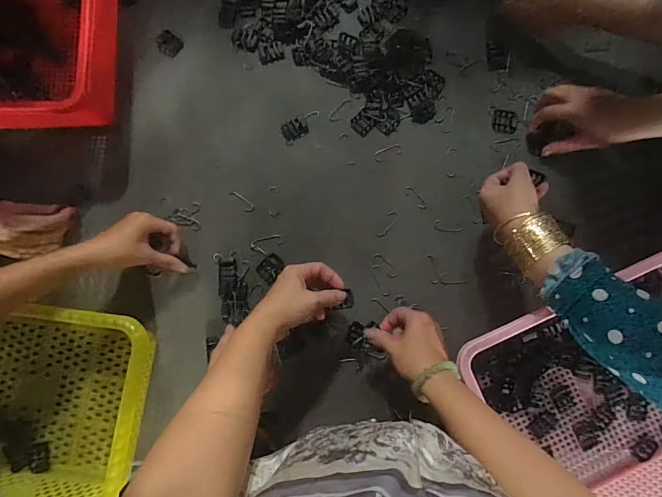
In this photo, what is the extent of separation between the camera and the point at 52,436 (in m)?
0.587

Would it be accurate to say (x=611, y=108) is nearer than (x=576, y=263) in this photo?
No

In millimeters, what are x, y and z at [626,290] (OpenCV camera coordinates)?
(279, 40, 352)

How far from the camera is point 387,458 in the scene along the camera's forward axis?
26.9cm

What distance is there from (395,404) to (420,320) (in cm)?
18.2

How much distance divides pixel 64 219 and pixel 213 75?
0.981 ft

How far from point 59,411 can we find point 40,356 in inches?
3.24

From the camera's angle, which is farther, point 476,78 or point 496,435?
point 476,78

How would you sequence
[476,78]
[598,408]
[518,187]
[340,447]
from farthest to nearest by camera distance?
[476,78]
[598,408]
[518,187]
[340,447]

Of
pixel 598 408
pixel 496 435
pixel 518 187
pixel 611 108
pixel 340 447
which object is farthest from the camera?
pixel 598 408

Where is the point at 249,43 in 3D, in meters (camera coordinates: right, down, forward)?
(-0.125, -0.317, 0.625)

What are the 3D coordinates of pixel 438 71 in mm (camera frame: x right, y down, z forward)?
(173, -282, 618)

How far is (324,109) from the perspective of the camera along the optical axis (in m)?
0.607

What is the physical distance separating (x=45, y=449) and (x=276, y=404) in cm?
32.6

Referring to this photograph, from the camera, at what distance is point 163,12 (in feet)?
2.102

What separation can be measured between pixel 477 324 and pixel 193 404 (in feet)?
1.248

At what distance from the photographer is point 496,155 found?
600 millimetres

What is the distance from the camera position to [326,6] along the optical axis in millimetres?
622

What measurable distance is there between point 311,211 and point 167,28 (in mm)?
363

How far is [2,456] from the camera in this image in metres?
0.586

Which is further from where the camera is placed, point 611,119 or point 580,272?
point 611,119

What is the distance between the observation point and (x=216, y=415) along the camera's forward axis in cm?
34.6

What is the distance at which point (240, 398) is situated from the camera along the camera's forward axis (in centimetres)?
36.4
